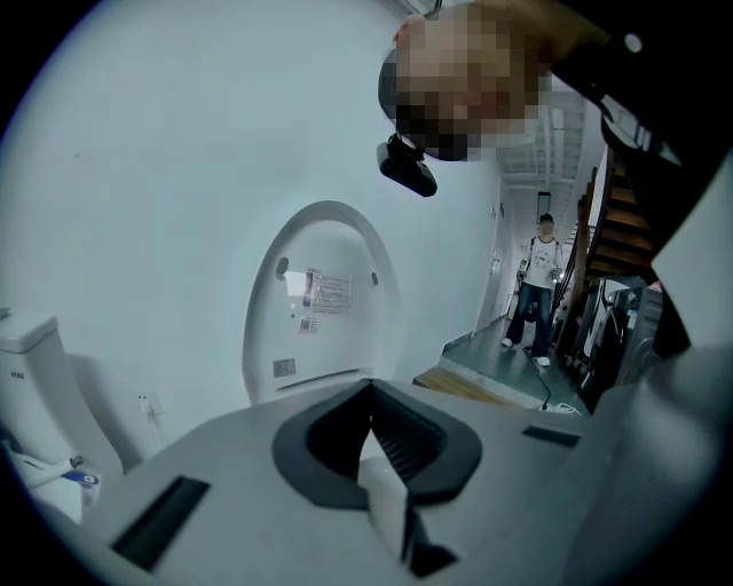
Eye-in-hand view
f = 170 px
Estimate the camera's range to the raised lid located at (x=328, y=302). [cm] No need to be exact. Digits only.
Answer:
42
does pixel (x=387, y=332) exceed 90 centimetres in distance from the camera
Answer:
No.
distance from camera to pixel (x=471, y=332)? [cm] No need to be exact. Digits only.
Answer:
177
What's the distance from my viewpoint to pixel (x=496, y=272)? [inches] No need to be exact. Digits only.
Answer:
79
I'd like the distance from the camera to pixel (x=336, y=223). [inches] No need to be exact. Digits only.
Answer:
16
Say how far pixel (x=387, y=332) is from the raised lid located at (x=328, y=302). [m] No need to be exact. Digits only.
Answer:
0.21
